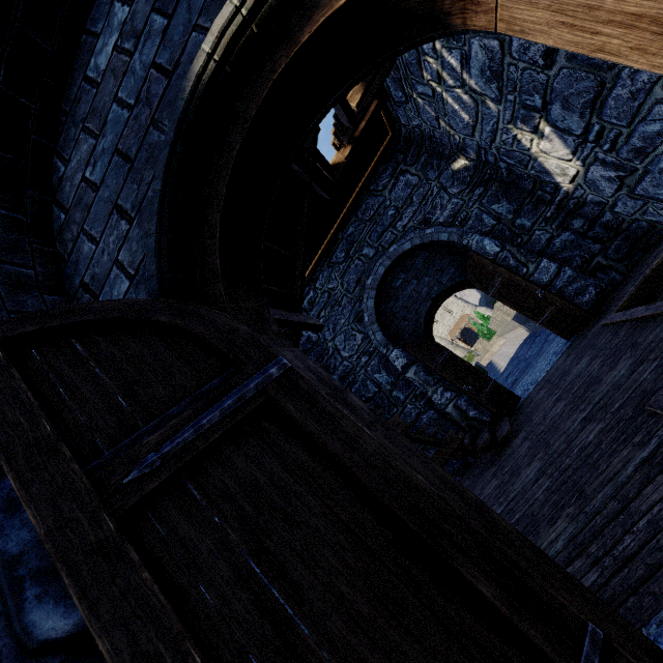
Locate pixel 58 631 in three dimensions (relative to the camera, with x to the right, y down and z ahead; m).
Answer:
(-0.64, 0.71, 0.78)

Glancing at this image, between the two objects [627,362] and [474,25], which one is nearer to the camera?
[474,25]

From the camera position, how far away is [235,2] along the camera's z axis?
132 centimetres

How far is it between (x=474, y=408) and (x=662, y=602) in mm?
5803

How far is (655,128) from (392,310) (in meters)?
5.46

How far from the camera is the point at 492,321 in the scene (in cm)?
2488

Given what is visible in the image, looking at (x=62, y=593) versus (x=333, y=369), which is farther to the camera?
(x=333, y=369)

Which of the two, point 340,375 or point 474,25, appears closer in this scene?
point 474,25

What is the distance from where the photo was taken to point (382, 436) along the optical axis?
1.37 metres

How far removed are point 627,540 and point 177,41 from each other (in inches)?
144

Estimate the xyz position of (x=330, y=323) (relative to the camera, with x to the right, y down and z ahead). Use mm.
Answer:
(-14, -207, 8820)

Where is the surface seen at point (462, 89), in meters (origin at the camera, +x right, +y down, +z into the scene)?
(2.14, -3.96, 5.42)

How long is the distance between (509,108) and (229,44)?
547 cm

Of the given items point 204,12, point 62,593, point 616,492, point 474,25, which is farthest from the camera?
point 616,492

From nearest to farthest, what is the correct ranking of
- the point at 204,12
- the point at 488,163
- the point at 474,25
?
the point at 474,25
the point at 204,12
the point at 488,163

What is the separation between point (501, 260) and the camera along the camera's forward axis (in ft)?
23.0

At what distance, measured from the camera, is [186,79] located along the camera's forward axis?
1414 mm

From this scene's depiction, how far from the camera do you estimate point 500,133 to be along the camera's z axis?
587cm

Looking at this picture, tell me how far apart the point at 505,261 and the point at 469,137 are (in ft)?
8.47

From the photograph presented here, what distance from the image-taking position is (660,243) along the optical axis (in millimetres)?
5570

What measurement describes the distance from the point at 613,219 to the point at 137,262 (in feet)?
25.9

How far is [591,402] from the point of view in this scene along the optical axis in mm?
3773

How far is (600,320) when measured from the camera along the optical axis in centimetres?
581
